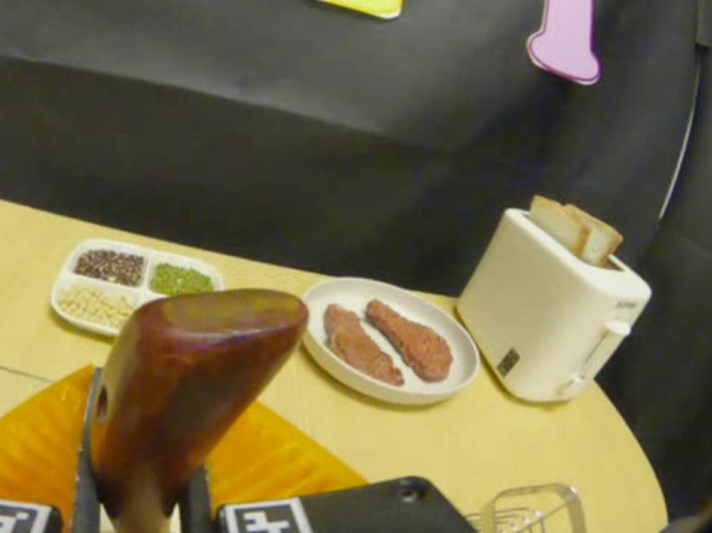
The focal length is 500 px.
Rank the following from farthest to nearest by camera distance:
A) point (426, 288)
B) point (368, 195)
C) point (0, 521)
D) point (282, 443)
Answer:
point (426, 288), point (368, 195), point (282, 443), point (0, 521)

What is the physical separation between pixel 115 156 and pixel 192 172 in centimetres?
10.5

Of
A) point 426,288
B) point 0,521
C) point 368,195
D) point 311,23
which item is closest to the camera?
point 0,521

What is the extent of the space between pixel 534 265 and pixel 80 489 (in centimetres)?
50.7

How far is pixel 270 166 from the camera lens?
63.1cm

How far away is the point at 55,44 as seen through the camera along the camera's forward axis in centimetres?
44.9

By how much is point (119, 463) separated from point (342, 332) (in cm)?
40.6

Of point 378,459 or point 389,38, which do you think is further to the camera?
point 389,38

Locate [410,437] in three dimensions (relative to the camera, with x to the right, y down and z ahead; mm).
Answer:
(60, 162, 397)

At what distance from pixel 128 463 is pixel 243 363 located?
37mm

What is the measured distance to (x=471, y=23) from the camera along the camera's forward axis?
641mm

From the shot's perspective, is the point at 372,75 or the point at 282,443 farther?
the point at 372,75

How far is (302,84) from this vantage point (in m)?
0.598

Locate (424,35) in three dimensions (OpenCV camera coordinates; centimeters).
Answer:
(12.6, -34.9, 62.8)

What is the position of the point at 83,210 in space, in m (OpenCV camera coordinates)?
(-0.353, -0.078, 0.564)

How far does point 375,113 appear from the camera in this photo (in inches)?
25.54

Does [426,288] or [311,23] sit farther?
[426,288]

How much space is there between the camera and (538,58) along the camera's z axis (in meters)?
0.687

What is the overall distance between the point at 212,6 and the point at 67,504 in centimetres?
62.0

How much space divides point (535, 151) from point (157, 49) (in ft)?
2.015

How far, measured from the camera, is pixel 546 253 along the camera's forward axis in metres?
0.500

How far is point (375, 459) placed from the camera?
1.178 ft

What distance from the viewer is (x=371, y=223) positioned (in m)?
0.725
